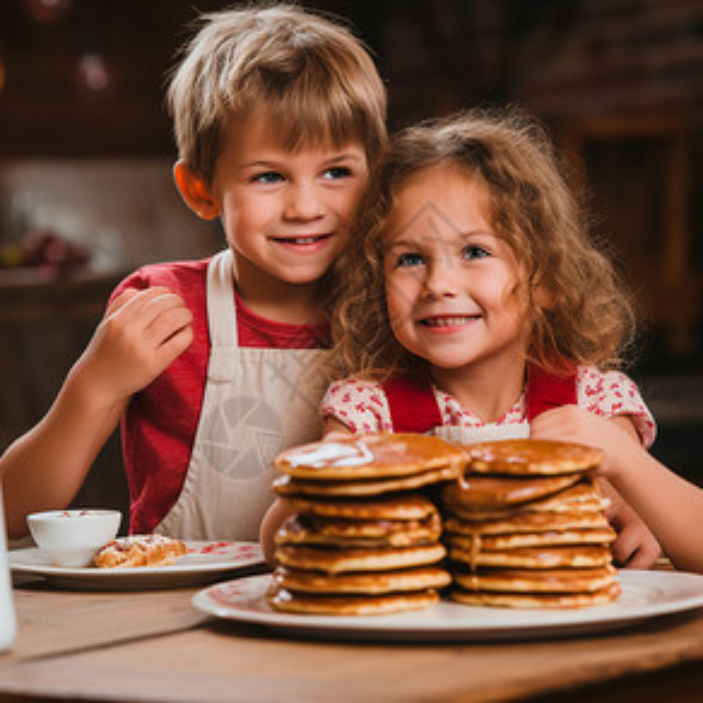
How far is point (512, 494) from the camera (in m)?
1.15
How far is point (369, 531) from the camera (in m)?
1.12
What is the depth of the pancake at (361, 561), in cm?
111.6
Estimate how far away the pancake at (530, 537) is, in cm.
114.1
